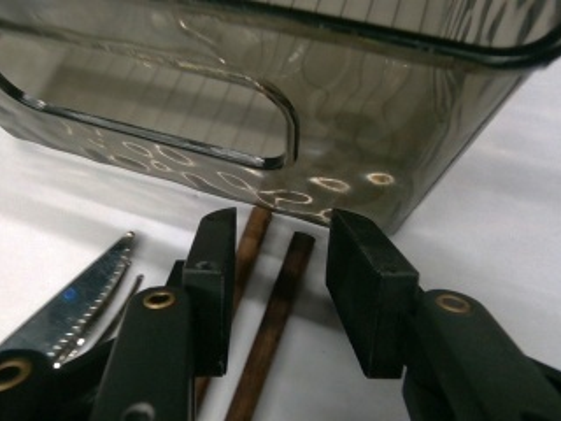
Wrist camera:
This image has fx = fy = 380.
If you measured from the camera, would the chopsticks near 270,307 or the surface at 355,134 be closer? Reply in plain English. The closer one is the surface at 355,134.
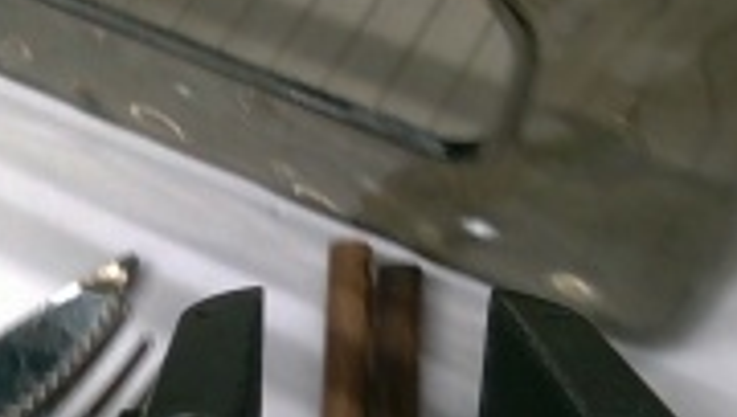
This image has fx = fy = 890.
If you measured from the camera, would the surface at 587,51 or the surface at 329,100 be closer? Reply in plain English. The closer one is the surface at 587,51.
